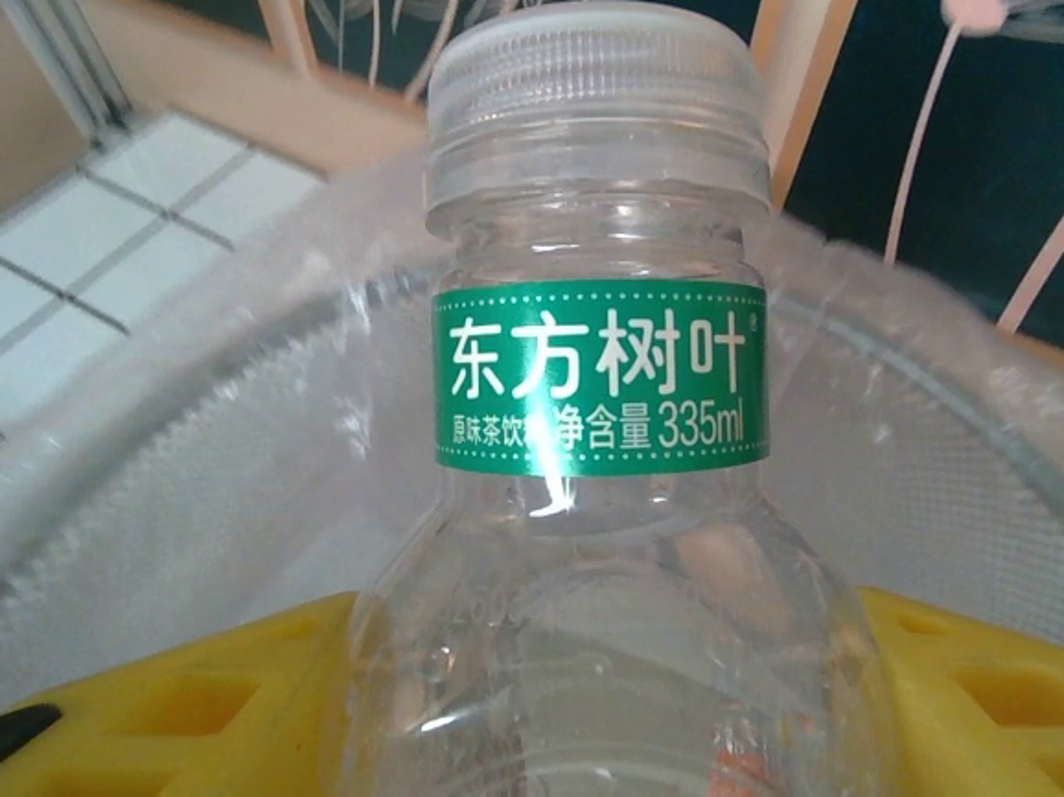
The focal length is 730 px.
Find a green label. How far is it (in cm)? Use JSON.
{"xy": [599, 374], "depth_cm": 7.9}
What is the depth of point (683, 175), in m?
0.084
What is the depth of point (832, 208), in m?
0.416
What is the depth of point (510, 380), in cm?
8.0
